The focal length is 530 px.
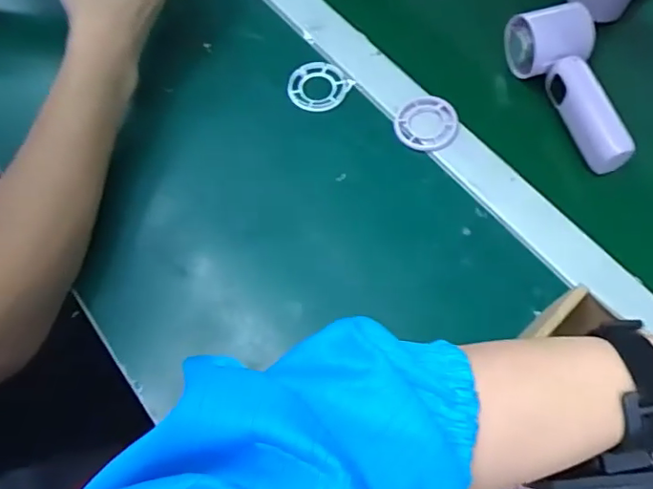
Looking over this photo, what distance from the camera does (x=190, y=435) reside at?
0.631 ft

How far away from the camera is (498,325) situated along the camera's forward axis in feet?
1.301

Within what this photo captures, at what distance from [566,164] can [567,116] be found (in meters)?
0.048

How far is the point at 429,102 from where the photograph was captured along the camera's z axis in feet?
1.553

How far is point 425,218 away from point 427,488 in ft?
0.849

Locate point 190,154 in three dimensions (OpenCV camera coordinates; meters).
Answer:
(-0.118, -0.078, 0.462)

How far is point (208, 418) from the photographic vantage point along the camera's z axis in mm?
193

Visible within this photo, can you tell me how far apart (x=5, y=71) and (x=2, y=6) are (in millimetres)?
89

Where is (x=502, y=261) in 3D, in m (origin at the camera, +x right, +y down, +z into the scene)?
(0.138, 0.013, 0.418)

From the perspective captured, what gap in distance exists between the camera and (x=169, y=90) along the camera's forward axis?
0.480 m

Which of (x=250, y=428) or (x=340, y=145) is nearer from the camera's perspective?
(x=250, y=428)

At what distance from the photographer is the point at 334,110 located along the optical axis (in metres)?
0.486

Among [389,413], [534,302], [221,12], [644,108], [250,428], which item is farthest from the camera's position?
[221,12]

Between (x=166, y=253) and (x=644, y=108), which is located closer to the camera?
(x=166, y=253)

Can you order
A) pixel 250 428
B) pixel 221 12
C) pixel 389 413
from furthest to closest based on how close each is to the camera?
pixel 221 12 > pixel 389 413 > pixel 250 428

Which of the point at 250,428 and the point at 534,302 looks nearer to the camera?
the point at 250,428

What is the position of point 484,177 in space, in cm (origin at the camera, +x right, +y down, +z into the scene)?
(13.2, -5.6, 44.5)

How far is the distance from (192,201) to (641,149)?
405mm

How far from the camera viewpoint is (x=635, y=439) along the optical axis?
0.831ft

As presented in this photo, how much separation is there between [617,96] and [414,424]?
427mm

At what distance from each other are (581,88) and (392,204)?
18.4 centimetres

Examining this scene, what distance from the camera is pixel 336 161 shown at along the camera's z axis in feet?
1.522

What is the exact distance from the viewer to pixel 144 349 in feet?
1.354
